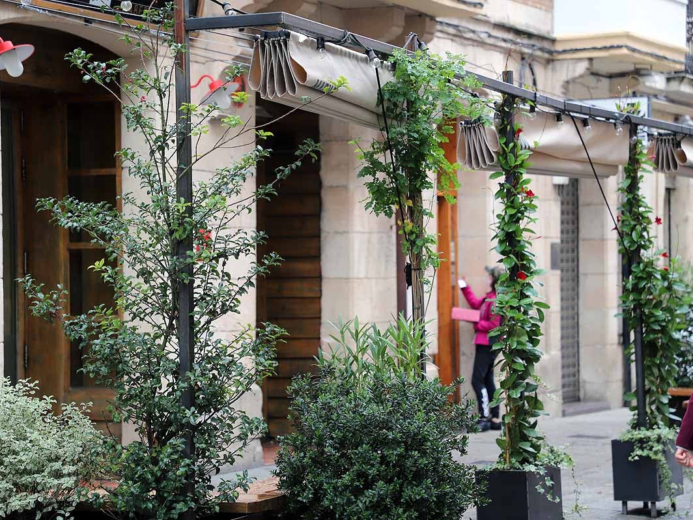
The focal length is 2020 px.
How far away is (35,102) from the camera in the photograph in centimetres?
1707

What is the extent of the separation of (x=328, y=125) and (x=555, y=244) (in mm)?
6735

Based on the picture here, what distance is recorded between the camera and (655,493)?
46.4 ft

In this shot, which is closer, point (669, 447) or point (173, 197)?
point (173, 197)

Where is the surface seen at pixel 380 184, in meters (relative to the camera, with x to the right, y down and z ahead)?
(0.20, -0.44, 11.65)

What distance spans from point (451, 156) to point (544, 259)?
2680 mm

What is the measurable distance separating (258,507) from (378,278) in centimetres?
1110

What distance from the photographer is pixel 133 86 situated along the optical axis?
10.4 m

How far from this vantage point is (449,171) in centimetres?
1190

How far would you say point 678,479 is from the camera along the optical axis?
14600 millimetres

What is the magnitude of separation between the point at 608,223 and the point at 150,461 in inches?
795

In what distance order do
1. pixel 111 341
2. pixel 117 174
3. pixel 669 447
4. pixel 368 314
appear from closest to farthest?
1. pixel 111 341
2. pixel 669 447
3. pixel 117 174
4. pixel 368 314

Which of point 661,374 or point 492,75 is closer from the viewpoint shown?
point 661,374

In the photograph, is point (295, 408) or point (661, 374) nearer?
point (295, 408)

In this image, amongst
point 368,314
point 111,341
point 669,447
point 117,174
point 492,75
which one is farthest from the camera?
point 492,75

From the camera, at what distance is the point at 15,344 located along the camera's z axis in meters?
16.9

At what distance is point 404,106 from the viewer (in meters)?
11.3

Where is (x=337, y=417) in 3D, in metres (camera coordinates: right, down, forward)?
(-0.05, 0.77, 9.81)

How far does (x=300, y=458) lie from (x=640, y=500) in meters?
5.05

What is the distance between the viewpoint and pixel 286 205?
20.9 metres

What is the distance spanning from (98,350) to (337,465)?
52.9 inches

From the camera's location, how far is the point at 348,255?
2023 centimetres

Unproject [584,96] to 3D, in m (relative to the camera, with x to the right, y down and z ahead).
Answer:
(3.29, -2.26, 27.86)
